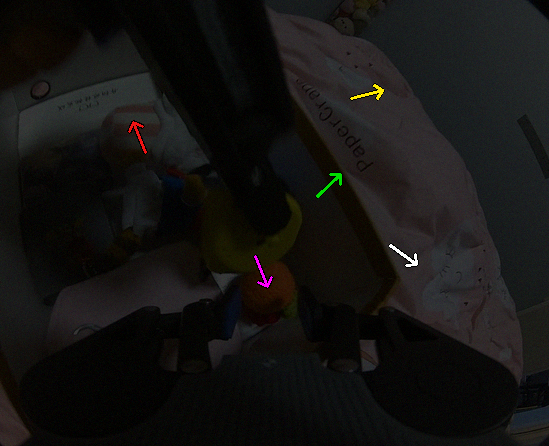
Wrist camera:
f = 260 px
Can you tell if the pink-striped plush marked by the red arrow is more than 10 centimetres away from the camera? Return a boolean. true
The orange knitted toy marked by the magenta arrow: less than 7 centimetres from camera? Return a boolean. false
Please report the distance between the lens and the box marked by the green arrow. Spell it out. sixteen centimetres
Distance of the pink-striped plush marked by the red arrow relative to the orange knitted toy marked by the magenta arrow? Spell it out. fifteen centimetres
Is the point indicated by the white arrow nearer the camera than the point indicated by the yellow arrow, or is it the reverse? the point indicated by the white arrow
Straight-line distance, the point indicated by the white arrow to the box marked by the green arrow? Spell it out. twenty-two centimetres
